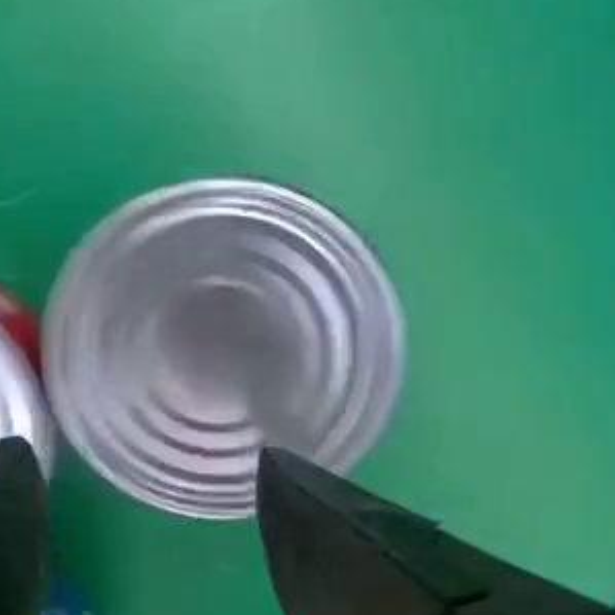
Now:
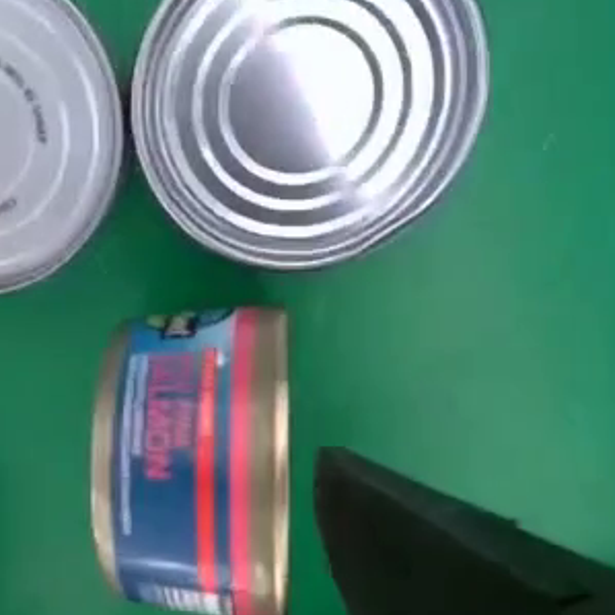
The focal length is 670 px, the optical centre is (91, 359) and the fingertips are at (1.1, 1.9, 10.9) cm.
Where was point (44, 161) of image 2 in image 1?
out of view
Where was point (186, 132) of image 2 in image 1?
[115, 413]
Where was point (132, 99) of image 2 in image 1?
[53, 389]
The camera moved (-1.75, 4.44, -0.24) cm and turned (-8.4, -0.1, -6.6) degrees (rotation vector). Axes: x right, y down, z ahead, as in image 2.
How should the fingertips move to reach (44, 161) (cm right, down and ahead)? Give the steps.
Match in image 1: out of view, so can't triangulate
Estimated depth ≈ 16.8 cm
Right of the camera = (x − centre x) × depth / focal length = (44 − 91) × 16.8 / 670 = -1.2 cm
Down from the camera = (y − centre y) × depth / focal length = (161 − 359) × 16.8 / 670 = -5.0 cm
From the fingertips = (right, down, depth) − fingertips = (-1.2, -5.0, 16.8) − (1.1, 1.9, 10.9) = (-2.3, -6.9, 5.9) cm
Would the fingertips close on that exact spot? no
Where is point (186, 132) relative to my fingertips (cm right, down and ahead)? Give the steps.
Match in image 1: (115, 413)
Lens distortion: small
Corrected for the turn = (115, 413) rotated by (8.4, 0.1, 6.6) degrees = (115, 317)
Shift in y = 317 − 132 = 185 px
Pixels from centre = 317 − 359 = -42 px
Depth = (focal length × move down − pixels from centre × move ahead) / shift = (670 × 4.44 − (-42) × (-0.24)) / 185 = (2974.8 − 10.08) / 185 = 2964.72 / 185 = 16.0 cm
Right of the camera = (x − centre x) × depth / focal length = (186 − 91) × 16.0 / 670 = 2.3 cm
Down from the camera = (y − centre y) × depth / focal length = (132 − 359) × 16.0 / 670 = -5.4 cm
From the fingertips = (right, down, depth) − fingertips = (2.3, -5.4, 16.0) − (1.1, 1.9, 10.9) = (1.2, -7.3, 5.1) cm
Would the fingertips close on that exact spot? no
